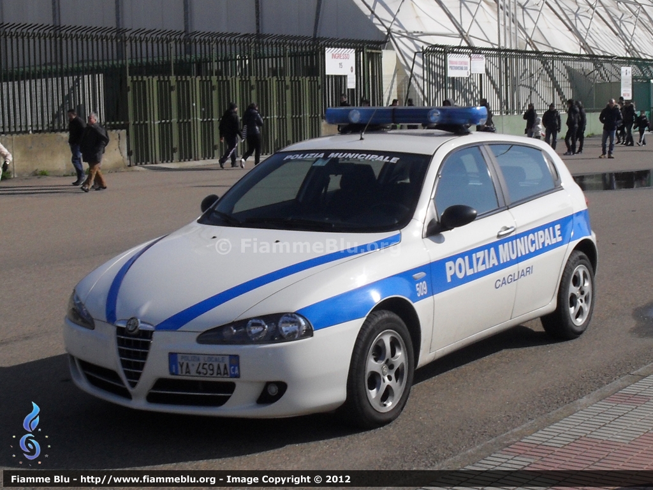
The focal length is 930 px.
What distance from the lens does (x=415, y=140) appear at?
6176mm

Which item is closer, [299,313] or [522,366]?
[299,313]

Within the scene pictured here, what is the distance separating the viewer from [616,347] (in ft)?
21.6

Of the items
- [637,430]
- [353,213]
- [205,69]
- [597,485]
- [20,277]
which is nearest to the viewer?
[597,485]

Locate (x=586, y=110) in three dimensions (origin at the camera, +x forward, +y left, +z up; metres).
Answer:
(43.09, -12.03, 6.20)

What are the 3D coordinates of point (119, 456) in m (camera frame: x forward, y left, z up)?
(4.54, 1.01, -1.03)

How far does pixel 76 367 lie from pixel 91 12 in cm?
3908

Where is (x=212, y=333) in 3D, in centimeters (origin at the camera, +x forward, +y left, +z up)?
(450, 55, -43)

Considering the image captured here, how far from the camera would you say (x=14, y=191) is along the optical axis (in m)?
19.1

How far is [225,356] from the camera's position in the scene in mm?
4473

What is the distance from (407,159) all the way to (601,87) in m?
39.8

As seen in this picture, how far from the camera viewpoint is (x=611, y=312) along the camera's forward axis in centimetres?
769

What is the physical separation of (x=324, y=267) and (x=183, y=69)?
21812 millimetres

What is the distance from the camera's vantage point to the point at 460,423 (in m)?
5.02

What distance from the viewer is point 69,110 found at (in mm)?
19719

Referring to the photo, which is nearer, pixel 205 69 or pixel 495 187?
pixel 495 187

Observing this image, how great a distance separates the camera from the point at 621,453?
14.4 ft

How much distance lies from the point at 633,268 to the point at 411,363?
17.6 feet

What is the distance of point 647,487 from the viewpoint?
3982 mm

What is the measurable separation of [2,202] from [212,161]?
1028 cm

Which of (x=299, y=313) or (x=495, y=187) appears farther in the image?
(x=495, y=187)

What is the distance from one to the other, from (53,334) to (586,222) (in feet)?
13.5

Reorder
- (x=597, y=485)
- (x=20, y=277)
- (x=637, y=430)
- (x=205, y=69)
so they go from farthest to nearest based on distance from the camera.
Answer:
(x=205, y=69), (x=20, y=277), (x=637, y=430), (x=597, y=485)
